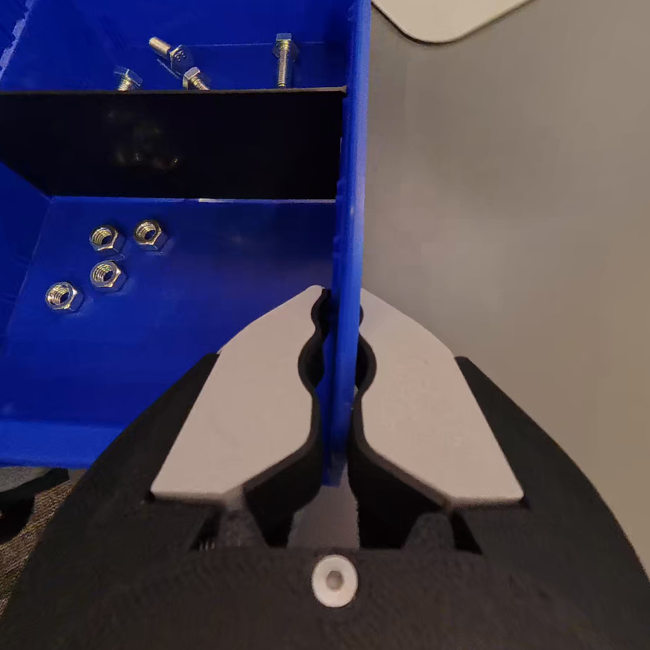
farther target (the black divider @ (x=136, y=141), point (x=1, y=286)) ... Point (x=1, y=286)
farther target (point (x=356, y=159), the grey table @ (x=593, y=253)) ... The grey table @ (x=593, y=253)
farther target (point (x=62, y=43), point (x=627, y=416)) ... Point (x=62, y=43)
distance from camera to point (x=66, y=225) ... 8.9 inches
distance from camera to point (x=300, y=179) ... 7.9 inches
straight-line distance the grey table @ (x=593, y=253) to the black divider @ (x=136, y=141) ... 9.5 inches
point (x=300, y=179) → point (x=627, y=416) length ... 7.8 inches
depth of point (x=625, y=238) ... 8.0 inches
